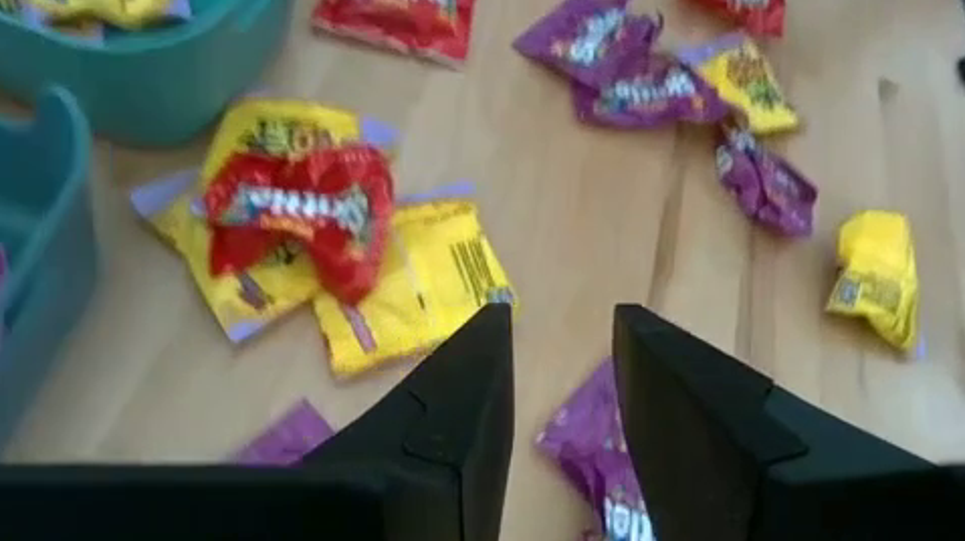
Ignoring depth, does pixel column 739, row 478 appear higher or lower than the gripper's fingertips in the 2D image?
lower

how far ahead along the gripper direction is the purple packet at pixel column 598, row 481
about 4.2 inches

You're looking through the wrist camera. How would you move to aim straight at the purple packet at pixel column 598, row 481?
1.0 inches right, then 4.8 inches down

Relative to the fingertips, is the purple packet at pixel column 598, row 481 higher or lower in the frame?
lower

